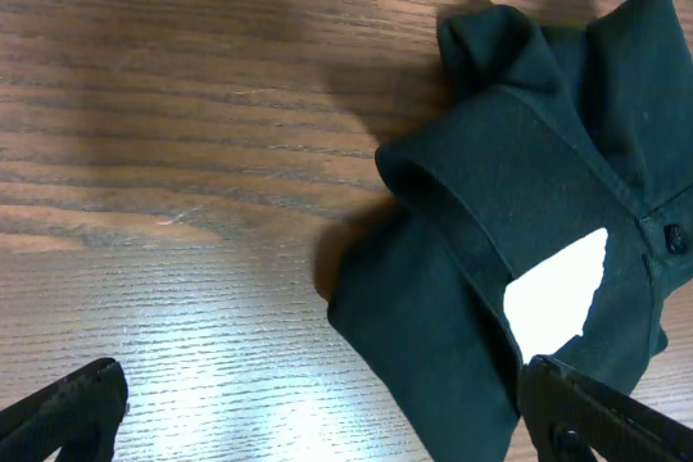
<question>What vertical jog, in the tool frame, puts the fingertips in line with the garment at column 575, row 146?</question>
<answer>up 3.1 cm</answer>
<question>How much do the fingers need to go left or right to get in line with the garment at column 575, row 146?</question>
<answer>right 9.8 cm</answer>
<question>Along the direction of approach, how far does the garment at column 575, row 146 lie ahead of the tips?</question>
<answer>8.9 cm</answer>
